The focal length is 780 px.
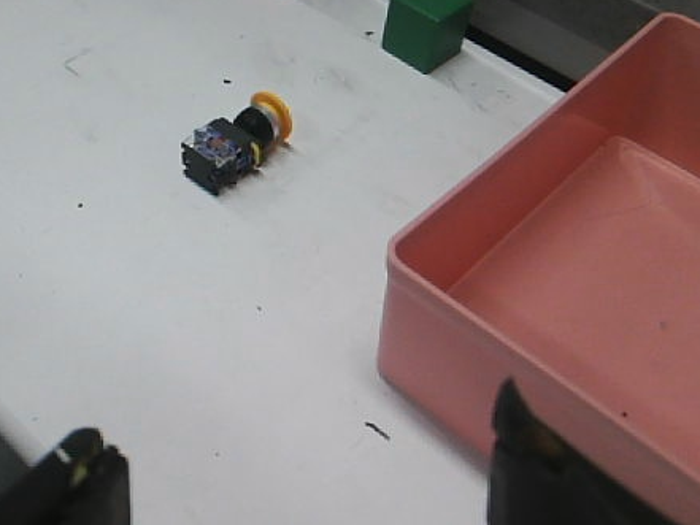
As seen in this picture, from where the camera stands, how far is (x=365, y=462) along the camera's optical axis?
417mm

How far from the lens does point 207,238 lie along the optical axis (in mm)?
500

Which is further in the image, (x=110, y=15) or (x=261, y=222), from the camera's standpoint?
(x=110, y=15)

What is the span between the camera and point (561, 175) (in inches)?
21.58

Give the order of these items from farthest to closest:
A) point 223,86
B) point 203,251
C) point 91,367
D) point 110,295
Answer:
point 223,86, point 203,251, point 110,295, point 91,367

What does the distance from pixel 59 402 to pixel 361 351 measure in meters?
0.172

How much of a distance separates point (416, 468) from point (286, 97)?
308 millimetres

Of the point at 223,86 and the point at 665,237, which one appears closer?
the point at 665,237

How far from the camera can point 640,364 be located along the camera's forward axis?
1.565 feet

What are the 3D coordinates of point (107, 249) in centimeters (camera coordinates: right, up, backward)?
(-15.3, 0.8, -48.2)

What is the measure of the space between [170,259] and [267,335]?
82 millimetres

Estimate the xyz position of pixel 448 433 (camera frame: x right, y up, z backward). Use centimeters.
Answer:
(5.3, -9.4, -43.3)

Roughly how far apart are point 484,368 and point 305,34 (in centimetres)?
37.7

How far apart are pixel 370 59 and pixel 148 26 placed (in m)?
0.183

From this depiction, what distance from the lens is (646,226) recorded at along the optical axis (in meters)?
0.547

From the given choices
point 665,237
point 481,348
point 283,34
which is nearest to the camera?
point 481,348

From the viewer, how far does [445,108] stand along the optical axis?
0.608m

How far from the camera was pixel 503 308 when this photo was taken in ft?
1.604

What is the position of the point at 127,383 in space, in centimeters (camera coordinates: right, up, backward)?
(-12.4, -6.7, -42.7)

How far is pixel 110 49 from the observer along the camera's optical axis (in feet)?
1.982

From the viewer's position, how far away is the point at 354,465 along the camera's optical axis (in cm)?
41.5

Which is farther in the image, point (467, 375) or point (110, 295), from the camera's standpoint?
point (110, 295)

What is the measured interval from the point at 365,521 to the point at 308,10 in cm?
44.0
